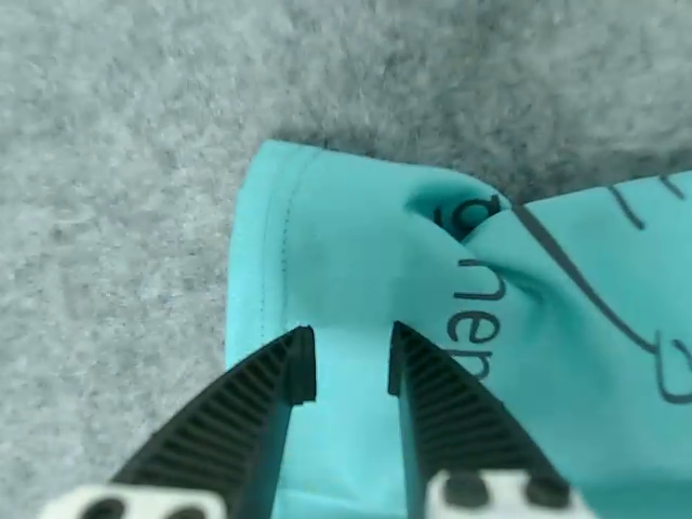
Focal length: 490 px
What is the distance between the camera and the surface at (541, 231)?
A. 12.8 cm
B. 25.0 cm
A. 12.8 cm
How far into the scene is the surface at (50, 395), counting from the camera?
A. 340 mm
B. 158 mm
B. 158 mm
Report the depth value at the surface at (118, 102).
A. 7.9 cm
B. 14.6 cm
B. 14.6 cm
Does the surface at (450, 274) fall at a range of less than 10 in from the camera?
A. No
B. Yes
B. Yes
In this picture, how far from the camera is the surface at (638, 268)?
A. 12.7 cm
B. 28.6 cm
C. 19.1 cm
A. 12.7 cm
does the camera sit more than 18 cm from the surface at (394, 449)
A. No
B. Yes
A. No
